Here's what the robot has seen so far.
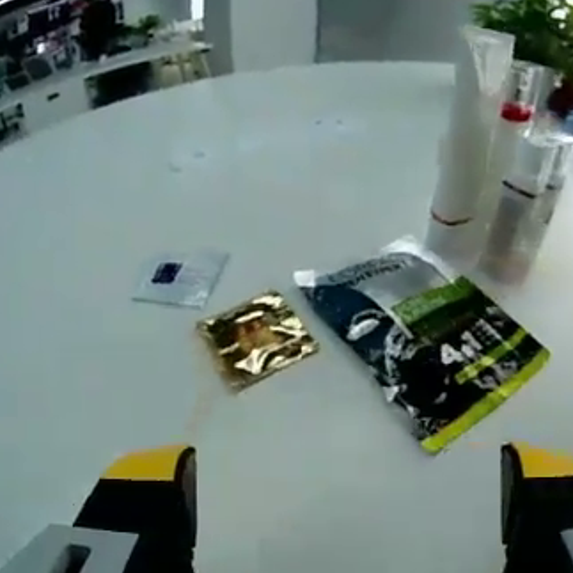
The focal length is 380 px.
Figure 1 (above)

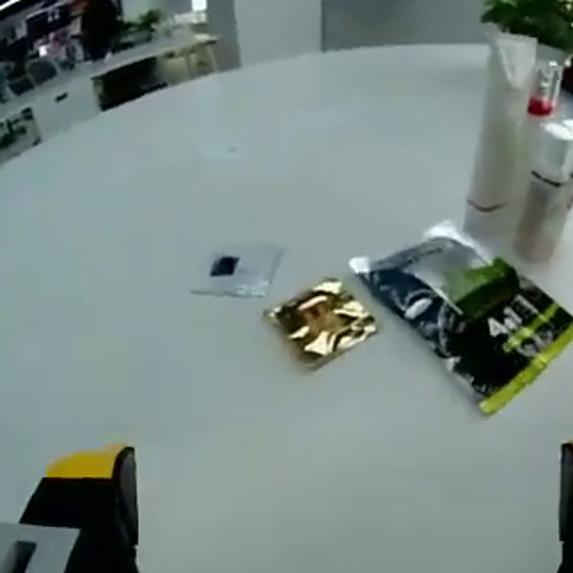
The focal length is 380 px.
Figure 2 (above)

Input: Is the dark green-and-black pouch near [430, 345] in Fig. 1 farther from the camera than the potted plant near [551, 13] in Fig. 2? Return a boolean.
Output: false
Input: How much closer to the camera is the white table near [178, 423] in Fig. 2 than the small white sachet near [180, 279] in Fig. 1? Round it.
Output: 0.07 meters
